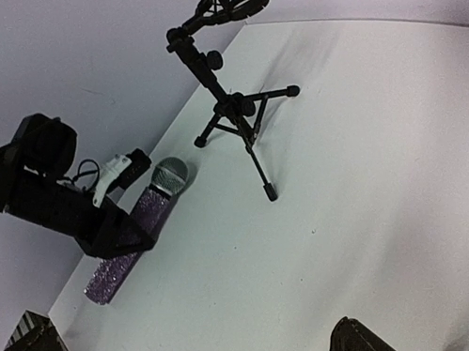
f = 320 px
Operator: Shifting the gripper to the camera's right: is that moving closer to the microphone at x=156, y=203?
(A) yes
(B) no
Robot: (B) no
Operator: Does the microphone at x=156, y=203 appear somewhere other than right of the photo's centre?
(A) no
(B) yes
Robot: (B) yes
